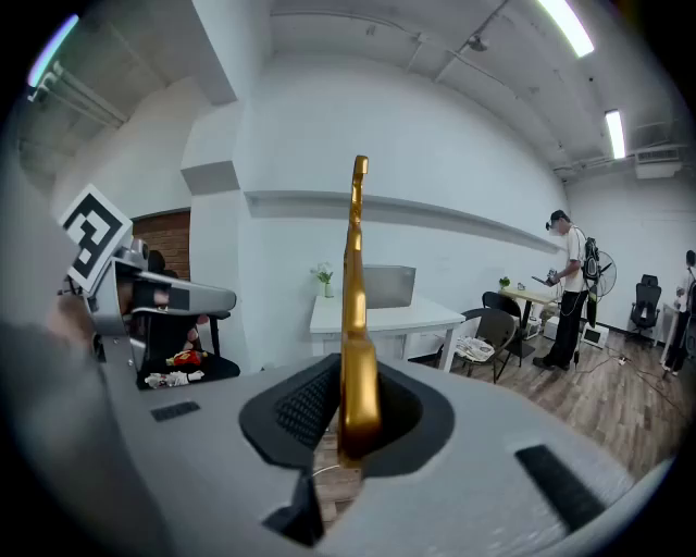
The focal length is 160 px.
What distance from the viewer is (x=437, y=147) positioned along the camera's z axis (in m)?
1.100

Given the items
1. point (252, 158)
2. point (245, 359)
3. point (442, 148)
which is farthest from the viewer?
point (442, 148)

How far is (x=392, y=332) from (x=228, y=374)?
0.858 m

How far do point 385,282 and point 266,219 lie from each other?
94.9 cm

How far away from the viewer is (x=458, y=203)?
1194mm

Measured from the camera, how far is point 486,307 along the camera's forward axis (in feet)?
4.549

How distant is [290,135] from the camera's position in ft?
2.941

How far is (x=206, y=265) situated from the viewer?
88.1 centimetres

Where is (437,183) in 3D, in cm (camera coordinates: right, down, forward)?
(71.9, -74.9, 113.7)

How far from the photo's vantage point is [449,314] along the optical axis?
81.2 cm

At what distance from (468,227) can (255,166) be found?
193.8 centimetres

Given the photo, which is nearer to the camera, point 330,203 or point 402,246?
point 330,203

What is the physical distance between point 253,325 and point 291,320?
29.8cm

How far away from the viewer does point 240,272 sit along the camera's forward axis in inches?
37.80

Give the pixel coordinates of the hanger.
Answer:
[356, 325]

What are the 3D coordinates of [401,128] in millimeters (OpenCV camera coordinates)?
(425, -1182, 1028)

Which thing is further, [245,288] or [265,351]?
[265,351]

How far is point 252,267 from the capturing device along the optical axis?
111.9cm
